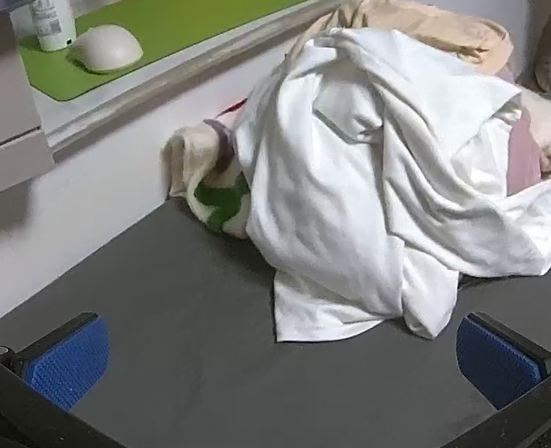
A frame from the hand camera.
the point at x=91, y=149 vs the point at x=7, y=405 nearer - The point at x=7, y=405
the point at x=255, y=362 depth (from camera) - 45.6 centimetres
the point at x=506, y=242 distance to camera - 45.2 centimetres
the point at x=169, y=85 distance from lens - 55.1 centimetres
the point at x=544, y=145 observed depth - 52.8 centimetres
